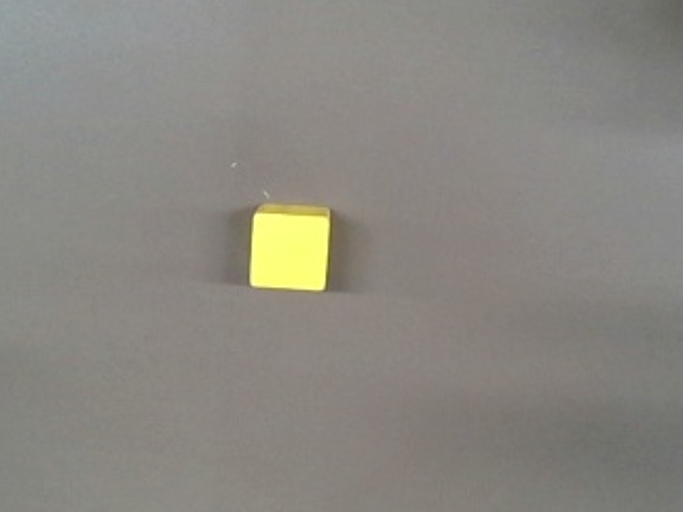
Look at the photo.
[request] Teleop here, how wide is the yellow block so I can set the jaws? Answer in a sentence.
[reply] Width-wise, the yellow block comes in at 1.9 inches.
